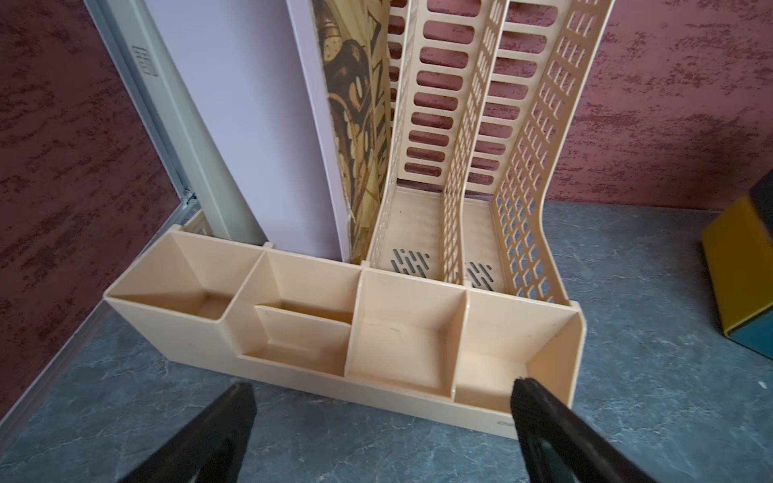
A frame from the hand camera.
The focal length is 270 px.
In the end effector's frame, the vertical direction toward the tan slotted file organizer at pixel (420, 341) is down.
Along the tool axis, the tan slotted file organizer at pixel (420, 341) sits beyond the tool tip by 11.3 centimeters.
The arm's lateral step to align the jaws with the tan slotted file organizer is 3.2 centimeters right.
